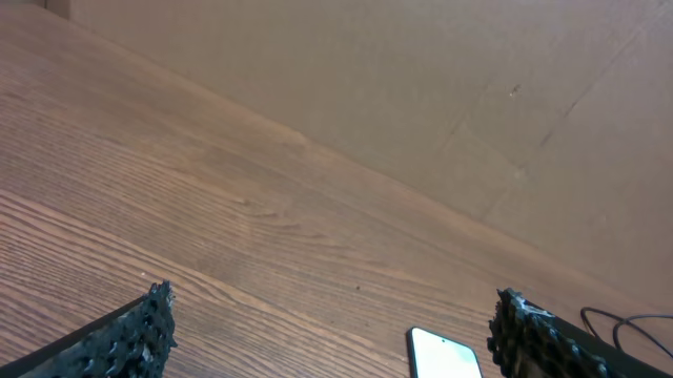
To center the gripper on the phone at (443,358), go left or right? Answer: right
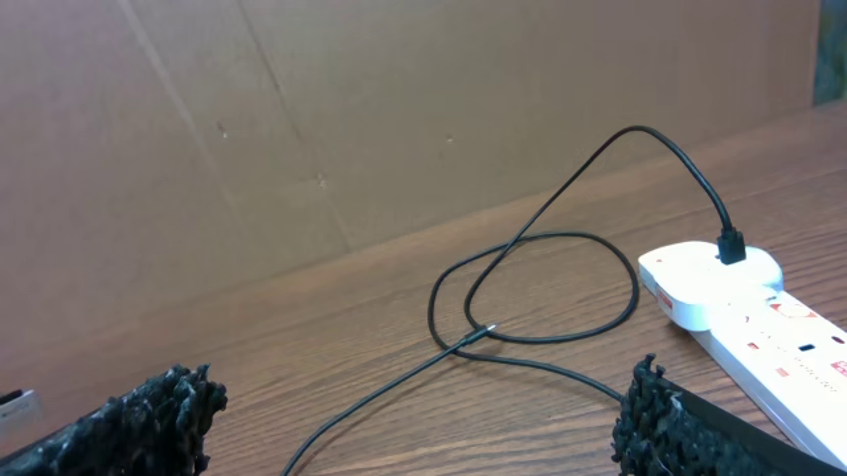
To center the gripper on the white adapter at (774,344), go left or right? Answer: right
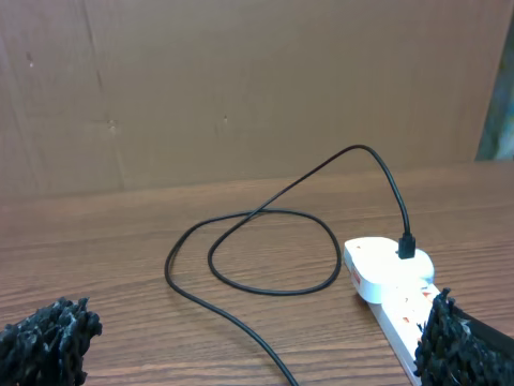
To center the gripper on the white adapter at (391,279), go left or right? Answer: right
